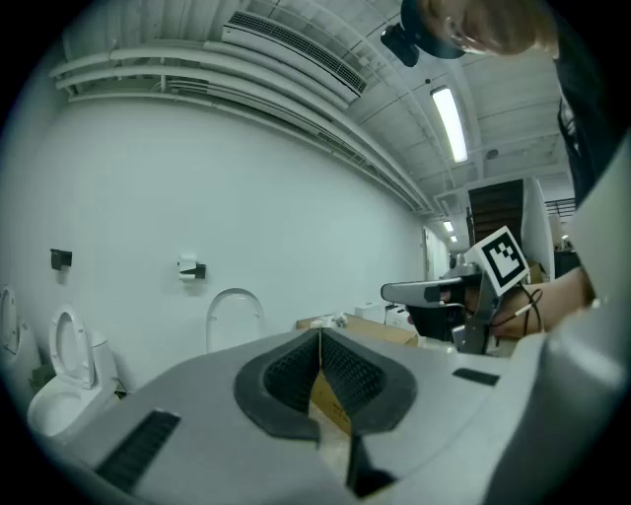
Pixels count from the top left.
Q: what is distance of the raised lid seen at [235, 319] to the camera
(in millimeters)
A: 779 millimetres.
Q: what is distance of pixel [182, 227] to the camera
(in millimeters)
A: 791 millimetres.
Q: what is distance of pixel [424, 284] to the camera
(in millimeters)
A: 144 millimetres.
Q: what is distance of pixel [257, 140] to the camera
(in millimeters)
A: 1140 millimetres.
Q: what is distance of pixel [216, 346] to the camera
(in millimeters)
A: 620 millimetres.
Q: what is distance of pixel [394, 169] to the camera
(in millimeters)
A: 1920 millimetres.
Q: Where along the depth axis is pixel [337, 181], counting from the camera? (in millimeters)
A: 1701 millimetres.
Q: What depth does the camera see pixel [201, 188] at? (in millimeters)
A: 869 millimetres.
